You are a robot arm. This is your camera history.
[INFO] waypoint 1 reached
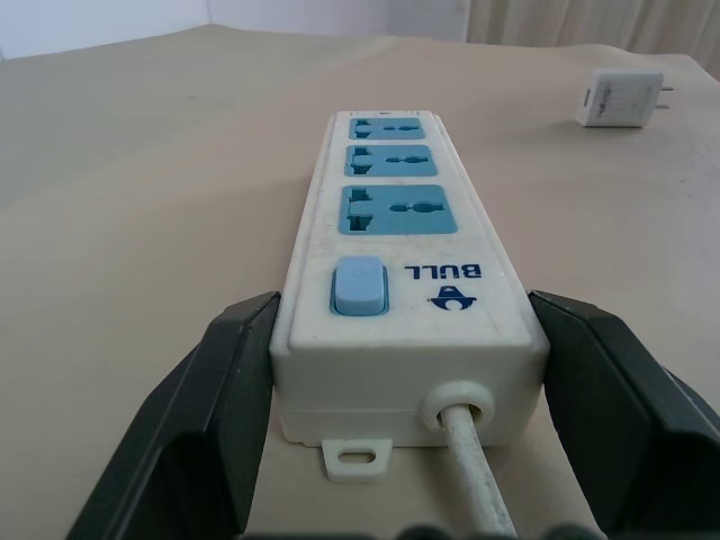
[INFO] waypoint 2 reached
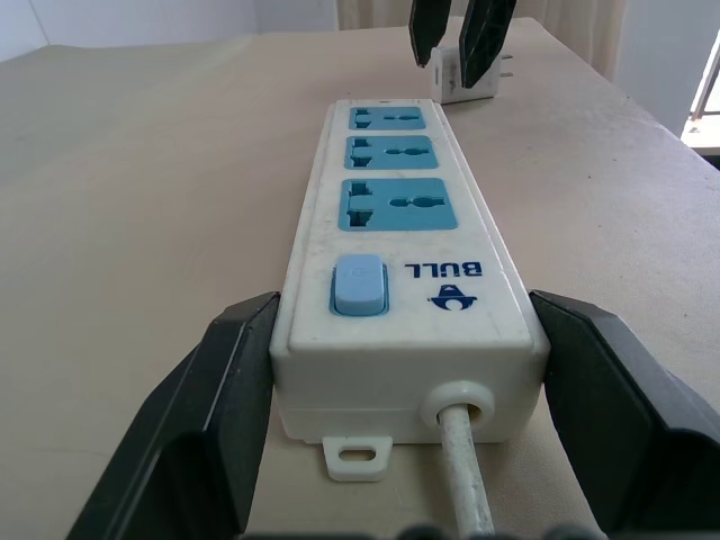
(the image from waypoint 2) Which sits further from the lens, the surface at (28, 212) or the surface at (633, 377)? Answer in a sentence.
Of the surface at (633, 377) and the surface at (28, 212), the more distant from the viewpoint is the surface at (28, 212).
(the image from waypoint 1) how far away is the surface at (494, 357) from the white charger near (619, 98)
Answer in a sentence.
As the crow flies, the white charger near (619, 98) to the surface at (494, 357) is 29.5 centimeters.
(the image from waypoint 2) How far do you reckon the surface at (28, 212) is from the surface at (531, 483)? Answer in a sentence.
A straight line from the surface at (28, 212) to the surface at (531, 483) would be 24.6 centimeters long.
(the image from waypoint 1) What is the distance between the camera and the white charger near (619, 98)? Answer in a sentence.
The white charger near (619, 98) appears at a camera distance of 30.1 centimeters.
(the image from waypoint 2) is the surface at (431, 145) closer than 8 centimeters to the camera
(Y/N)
N.
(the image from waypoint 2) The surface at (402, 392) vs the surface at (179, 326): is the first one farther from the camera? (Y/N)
N.
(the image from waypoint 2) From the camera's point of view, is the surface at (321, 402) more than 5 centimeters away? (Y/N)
Y.
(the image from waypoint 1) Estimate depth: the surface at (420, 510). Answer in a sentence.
The surface at (420, 510) has a depth from the camera of 9.3 centimeters.
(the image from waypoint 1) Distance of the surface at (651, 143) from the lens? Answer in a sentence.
The scene depth at the surface at (651, 143) is 27.4 centimeters.
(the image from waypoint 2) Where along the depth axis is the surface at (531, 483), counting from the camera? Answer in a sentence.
The distance from the camera to the surface at (531, 483) is 9.4 centimeters.
